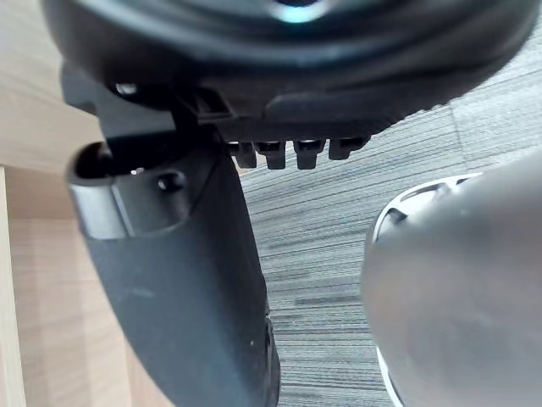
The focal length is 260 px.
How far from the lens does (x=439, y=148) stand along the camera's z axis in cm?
51.8

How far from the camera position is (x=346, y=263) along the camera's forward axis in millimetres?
576

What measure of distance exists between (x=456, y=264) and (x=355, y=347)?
20.18 inches

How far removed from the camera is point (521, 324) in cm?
10.1

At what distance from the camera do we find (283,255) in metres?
0.63

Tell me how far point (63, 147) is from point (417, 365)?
427 mm

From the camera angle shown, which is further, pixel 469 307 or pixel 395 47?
pixel 469 307

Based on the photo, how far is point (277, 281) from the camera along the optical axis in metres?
0.64

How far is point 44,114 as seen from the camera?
26.7 centimetres

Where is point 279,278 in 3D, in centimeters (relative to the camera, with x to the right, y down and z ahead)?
(0.6, 17.9, 63.7)

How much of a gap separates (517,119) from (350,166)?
1.033 feet

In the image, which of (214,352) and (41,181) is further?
(41,181)

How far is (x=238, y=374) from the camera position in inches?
2.60

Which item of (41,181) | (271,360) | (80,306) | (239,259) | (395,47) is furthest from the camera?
(80,306)

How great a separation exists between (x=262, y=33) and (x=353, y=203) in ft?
1.84

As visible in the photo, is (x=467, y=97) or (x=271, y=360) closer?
(x=271, y=360)

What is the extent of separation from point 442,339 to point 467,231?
0.06 metres

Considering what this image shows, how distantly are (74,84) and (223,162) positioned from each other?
1.21 inches

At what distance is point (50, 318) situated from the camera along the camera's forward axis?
492mm

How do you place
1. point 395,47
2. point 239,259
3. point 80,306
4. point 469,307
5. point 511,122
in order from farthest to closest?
1. point 80,306
2. point 511,122
3. point 469,307
4. point 239,259
5. point 395,47

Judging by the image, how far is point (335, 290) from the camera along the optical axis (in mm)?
584

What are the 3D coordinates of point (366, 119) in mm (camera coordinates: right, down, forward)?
(22, -22, 64)

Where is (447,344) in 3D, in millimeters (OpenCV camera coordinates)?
(85, 69, 127)
